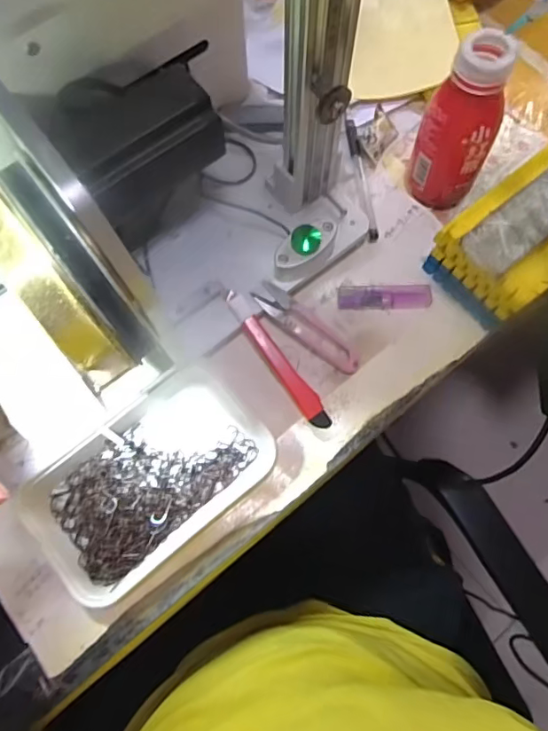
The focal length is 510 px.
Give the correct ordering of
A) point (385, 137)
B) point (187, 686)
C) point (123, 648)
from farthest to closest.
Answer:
point (385, 137), point (187, 686), point (123, 648)

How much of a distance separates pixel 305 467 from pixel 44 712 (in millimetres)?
247

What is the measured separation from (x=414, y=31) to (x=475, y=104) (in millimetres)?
193

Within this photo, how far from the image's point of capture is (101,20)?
0.323m

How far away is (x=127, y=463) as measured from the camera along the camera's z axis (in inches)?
15.60

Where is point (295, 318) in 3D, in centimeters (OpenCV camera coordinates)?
(1.8, -4.0, 43.1)

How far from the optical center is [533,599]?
1.604ft

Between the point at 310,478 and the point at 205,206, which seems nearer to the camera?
the point at 310,478

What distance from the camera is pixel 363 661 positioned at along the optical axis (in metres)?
0.411

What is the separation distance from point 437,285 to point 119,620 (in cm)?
36.3

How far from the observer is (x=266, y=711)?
35.4 centimetres

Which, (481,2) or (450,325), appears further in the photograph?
(481,2)

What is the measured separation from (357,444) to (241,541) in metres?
0.117

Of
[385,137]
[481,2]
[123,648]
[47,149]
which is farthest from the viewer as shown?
[481,2]

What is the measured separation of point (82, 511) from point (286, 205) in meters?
0.298

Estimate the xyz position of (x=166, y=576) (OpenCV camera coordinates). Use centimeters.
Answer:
(-7.8, 15.3, 37.5)

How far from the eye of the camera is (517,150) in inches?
19.30

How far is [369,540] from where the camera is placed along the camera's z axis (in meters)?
0.552

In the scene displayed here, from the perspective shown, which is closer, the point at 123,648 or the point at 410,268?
the point at 123,648

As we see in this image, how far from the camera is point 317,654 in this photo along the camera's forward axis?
1.356ft

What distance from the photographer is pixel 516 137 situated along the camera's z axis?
1.616 feet

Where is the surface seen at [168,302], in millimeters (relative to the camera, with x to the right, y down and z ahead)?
(-86, -51, 422)

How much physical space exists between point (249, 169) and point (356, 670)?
1.377ft
